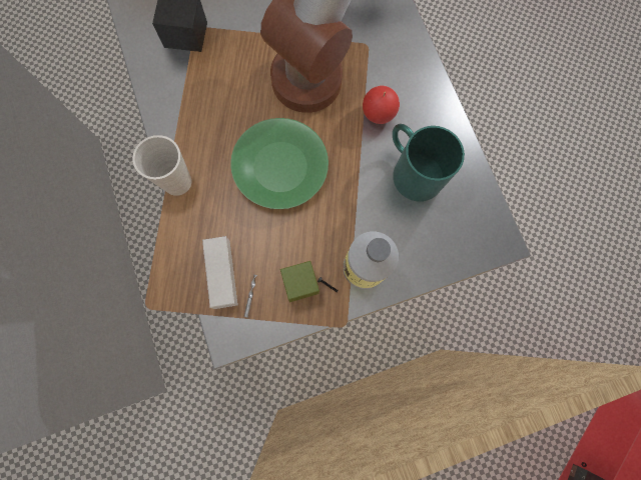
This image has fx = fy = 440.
Is the cube at (x=299, y=281) farther from the camera than the point at (x=165, y=461), or is it the other way around? The point at (x=165, y=461)
Tell me the distance from the camera to the cup at (x=161, y=162). 27.5 inches
What's the depth of the bottle at (x=370, y=260) in this frame? 22.7 inches
Quick one: depth of the mug at (x=428, y=159)? 29.6 inches
Estimate depth: the point at (x=307, y=128). 29.0 inches
What is the depth value of the point at (x=504, y=137)? 63.8 inches
